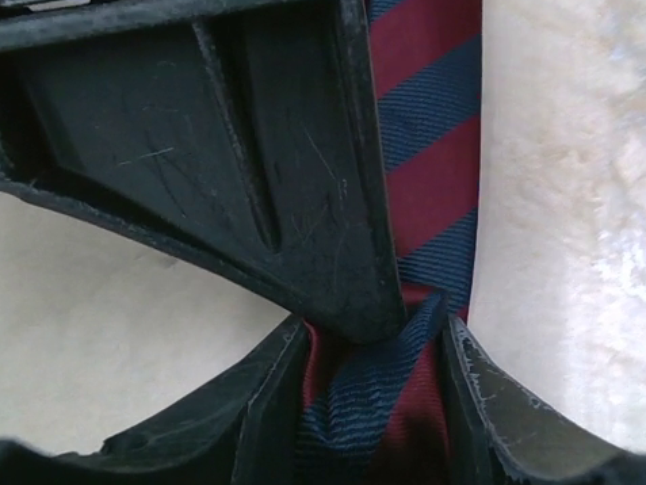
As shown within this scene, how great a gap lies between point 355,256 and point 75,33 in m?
0.062

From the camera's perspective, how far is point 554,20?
180 mm

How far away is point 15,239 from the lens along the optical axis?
0.175 metres

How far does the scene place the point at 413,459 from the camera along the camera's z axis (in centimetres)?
12.9

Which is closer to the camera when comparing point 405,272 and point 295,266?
point 295,266

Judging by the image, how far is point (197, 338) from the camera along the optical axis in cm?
16.1

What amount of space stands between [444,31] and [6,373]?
0.503ft

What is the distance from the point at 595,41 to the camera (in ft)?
0.578

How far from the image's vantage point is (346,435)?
0.126 m

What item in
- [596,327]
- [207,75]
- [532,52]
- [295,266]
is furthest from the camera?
[532,52]

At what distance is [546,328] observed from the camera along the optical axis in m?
0.151

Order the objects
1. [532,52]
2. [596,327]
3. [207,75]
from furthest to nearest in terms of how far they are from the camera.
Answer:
1. [532,52]
2. [596,327]
3. [207,75]

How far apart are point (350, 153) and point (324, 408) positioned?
0.191ft

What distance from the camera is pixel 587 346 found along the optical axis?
149mm

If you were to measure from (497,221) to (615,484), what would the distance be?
13.2cm

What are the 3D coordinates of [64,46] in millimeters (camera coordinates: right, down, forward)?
(-40, -30, 96)

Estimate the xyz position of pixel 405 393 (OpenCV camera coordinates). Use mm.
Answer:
(18, 33, 129)

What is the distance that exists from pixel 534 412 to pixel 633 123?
0.398 ft

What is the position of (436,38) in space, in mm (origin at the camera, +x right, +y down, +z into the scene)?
(34, -62, 172)

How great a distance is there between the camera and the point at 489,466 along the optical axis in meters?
0.067

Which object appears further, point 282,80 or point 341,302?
point 341,302

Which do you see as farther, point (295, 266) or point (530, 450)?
point (295, 266)
